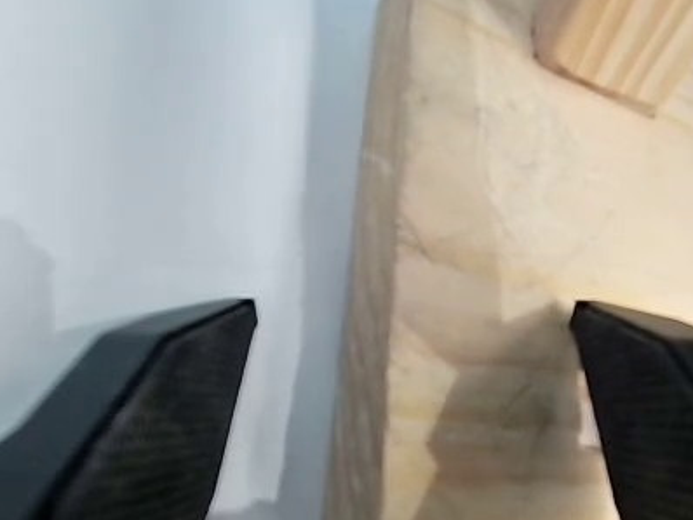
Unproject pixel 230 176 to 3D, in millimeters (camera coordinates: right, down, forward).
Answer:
(-27, -19, 128)

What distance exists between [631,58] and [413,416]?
10.6 centimetres

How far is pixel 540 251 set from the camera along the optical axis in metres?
0.105

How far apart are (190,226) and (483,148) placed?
0.214 ft

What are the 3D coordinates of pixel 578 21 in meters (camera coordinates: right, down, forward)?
(0.055, -0.056, 0.124)

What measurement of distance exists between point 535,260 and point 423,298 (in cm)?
2.8

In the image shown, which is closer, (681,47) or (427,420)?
(427,420)

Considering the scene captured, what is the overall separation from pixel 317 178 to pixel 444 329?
0.060 meters

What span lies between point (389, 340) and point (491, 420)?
0.88 inches

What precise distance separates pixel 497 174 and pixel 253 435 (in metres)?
0.073

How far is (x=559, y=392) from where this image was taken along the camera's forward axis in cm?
9.3

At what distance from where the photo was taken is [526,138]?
4.69 inches

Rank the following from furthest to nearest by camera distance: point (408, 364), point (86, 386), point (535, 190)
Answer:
point (535, 190) > point (408, 364) > point (86, 386)

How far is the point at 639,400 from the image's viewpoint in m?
0.071

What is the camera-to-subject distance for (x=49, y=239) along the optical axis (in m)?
0.109

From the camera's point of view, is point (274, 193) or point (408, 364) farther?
point (274, 193)

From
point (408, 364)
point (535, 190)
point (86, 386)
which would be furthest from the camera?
point (535, 190)

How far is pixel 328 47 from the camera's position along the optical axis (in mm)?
160

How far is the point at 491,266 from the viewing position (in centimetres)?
10.0

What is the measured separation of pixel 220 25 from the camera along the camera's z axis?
15.1cm

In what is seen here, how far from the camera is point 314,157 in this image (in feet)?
0.454

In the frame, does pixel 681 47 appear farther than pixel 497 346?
Yes

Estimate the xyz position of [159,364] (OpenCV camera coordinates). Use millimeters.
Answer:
(-24, 13, 69)
